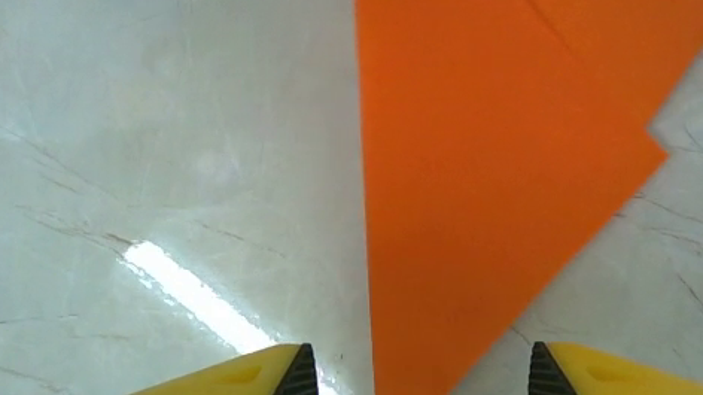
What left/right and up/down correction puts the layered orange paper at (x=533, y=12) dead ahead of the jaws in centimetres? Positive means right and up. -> [+2.6, +4.2]
